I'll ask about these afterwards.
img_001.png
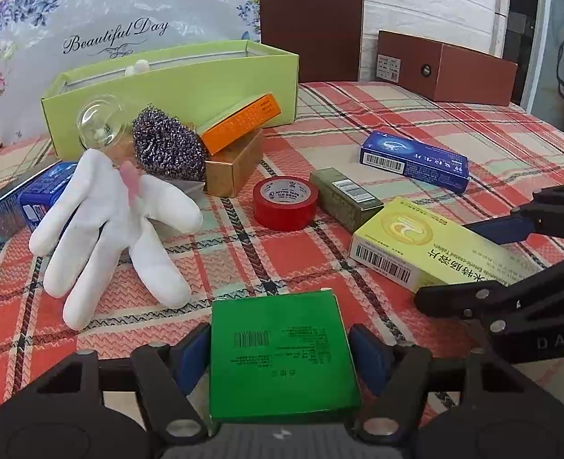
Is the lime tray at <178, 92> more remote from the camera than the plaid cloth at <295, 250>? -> yep
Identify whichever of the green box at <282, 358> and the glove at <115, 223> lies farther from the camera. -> the glove
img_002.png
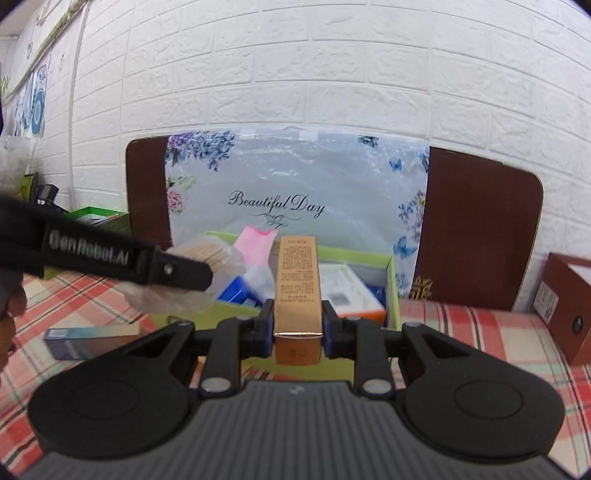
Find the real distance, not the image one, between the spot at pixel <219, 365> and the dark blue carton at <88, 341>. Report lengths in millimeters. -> 285mm
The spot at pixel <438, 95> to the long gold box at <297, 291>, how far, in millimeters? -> 378mm
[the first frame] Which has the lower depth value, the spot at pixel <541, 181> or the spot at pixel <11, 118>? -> the spot at pixel <541, 181>
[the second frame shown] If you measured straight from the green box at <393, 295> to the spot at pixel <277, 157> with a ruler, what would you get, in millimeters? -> 274mm
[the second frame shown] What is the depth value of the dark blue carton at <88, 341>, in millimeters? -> 231mm
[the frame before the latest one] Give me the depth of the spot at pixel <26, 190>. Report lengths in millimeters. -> 177mm
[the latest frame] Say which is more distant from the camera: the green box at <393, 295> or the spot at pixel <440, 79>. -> the spot at pixel <440, 79>
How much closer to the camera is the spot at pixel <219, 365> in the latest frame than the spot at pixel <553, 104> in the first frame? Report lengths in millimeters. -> 823mm
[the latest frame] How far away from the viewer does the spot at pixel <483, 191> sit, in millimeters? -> 331mm
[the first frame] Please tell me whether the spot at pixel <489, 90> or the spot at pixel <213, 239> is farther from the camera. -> the spot at pixel <489, 90>
